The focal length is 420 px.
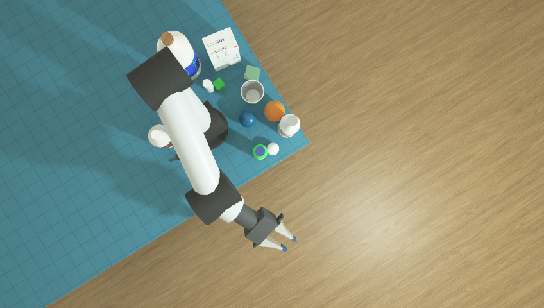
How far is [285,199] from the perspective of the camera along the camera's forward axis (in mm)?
2084

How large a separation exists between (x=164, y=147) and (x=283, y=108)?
39.5 centimetres

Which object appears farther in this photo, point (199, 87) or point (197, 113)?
point (199, 87)

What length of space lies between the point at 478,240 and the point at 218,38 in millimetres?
1682

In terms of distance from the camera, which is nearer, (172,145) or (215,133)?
(215,133)

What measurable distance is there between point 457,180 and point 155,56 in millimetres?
1714

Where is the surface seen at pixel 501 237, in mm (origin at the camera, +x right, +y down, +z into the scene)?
(1157, 419, 2110)

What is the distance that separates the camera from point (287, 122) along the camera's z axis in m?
1.14

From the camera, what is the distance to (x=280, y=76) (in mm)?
2103

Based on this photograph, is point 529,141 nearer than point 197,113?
No

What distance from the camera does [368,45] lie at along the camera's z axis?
2122 millimetres

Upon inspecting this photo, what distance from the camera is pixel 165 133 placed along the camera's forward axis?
1246 mm

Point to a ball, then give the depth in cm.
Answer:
(247, 118), 131.1 cm

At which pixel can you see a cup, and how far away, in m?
(252, 91), 1.367 m

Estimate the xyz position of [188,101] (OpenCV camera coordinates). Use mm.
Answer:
(-198, -124, 991)

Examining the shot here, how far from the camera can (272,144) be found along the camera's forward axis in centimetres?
133.5

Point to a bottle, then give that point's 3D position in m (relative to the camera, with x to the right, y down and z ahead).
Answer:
(181, 51), at (-0.242, -0.272, 1.114)

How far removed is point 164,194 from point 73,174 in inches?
11.76

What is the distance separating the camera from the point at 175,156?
53.43 inches

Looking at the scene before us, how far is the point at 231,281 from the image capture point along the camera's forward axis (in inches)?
81.25
